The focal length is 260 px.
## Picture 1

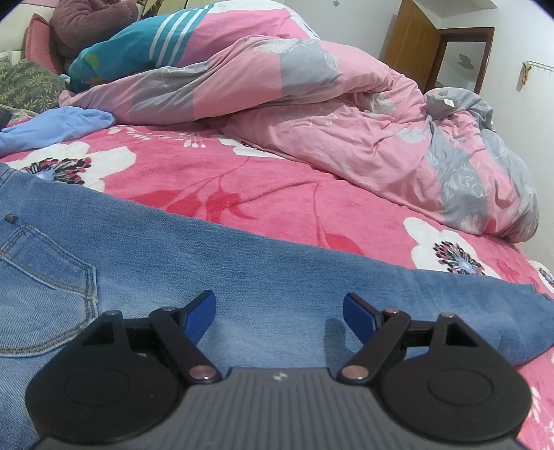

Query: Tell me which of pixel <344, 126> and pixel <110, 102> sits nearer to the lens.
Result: Pixel <110, 102>
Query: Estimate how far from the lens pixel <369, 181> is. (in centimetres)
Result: 44.6 cm
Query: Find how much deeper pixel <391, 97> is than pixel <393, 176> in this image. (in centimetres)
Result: 17.4 cm
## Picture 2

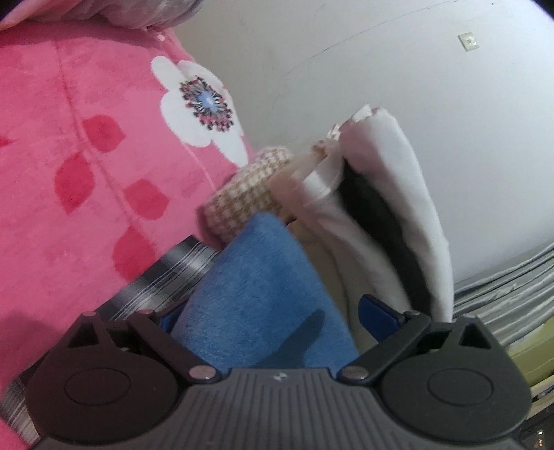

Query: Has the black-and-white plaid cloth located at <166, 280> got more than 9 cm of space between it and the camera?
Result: Yes
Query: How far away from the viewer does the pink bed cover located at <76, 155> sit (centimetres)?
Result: 15.8 cm
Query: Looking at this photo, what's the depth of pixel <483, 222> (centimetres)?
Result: 105.5 cm
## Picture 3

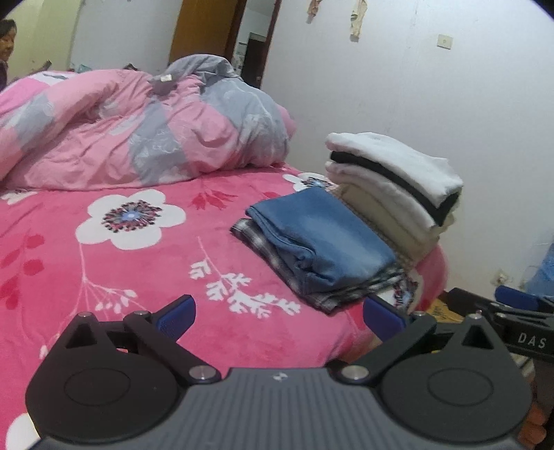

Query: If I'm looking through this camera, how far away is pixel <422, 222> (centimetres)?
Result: 43.0 cm
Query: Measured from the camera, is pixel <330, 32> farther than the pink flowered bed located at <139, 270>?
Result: Yes
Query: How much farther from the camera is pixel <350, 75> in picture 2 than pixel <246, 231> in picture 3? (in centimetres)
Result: 44.3 cm
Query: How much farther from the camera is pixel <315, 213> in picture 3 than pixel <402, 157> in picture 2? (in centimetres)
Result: 35.4 cm
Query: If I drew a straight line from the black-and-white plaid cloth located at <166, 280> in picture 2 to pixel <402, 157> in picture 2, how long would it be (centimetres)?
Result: 19.3 cm
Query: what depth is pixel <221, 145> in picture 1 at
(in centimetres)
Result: 44.4 cm
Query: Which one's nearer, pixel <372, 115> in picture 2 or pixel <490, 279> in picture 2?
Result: Pixel <372, 115> in picture 2
